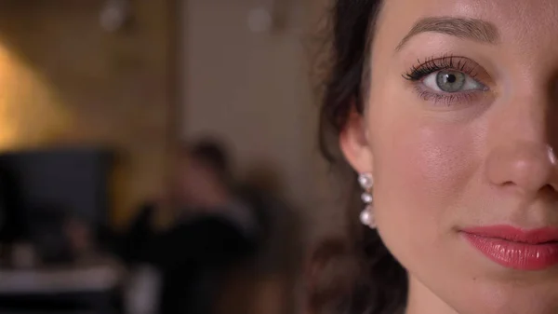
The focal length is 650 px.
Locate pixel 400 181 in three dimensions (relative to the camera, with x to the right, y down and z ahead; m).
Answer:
(0.12, 0.02, 0.63)

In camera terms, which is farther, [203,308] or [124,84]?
[124,84]

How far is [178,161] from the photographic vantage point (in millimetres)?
3547

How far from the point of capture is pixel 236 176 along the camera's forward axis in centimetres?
365

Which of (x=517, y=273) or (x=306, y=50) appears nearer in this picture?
(x=517, y=273)

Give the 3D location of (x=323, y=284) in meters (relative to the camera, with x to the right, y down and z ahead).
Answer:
(0.07, 0.20, 1.01)

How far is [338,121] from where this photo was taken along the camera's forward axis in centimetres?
84

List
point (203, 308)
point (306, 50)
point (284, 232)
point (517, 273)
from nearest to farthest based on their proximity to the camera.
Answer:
point (517, 273), point (306, 50), point (203, 308), point (284, 232)

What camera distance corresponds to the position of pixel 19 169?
356cm

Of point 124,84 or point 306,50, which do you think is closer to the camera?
point 306,50

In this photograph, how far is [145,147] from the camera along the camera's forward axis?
11.9 ft

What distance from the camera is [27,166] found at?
11.7 feet

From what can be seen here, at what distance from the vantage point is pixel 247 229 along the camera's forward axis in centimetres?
306

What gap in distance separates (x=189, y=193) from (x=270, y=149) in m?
0.59

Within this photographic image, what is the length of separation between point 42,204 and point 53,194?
0.08m

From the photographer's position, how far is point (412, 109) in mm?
636

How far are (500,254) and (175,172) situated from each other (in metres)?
3.14

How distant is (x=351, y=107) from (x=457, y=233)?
0.90 ft

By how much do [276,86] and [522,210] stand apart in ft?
10.1

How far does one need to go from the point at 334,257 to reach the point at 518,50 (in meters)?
0.52

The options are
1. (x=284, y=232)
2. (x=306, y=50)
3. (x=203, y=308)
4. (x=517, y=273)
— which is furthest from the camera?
(x=284, y=232)

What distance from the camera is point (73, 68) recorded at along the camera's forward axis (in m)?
3.57

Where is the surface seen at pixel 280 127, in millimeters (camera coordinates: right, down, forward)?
(8, -164, 3609)
